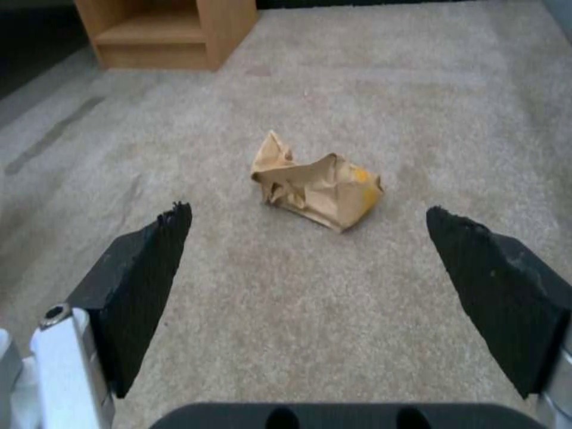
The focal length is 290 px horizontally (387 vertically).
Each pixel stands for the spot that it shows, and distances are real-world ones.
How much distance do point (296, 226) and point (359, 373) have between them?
180 mm

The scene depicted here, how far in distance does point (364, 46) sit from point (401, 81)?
0.587ft

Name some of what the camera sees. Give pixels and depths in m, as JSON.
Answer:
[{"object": "paper", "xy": [316, 185], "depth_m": 0.432}]

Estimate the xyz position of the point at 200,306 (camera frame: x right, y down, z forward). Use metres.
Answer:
(-0.112, 0.089, 0.377)

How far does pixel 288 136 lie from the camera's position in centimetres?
55.9

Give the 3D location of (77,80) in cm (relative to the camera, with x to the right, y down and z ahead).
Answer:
(-63.9, -30.8, 88.0)

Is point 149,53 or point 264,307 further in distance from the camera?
point 149,53

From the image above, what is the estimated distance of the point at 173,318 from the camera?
14.67 inches

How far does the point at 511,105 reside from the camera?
51.1cm

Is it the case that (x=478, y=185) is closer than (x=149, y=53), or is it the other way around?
(x=478, y=185)

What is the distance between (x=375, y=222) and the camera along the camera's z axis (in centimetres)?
41.1

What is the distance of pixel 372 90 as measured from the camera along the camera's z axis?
0.61 metres

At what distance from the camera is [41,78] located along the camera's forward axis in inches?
36.20

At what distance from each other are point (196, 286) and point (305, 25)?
0.74m

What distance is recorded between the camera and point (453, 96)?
1.814 ft

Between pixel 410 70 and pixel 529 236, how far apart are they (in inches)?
14.87

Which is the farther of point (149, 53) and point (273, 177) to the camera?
point (149, 53)

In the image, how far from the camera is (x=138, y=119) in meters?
0.69
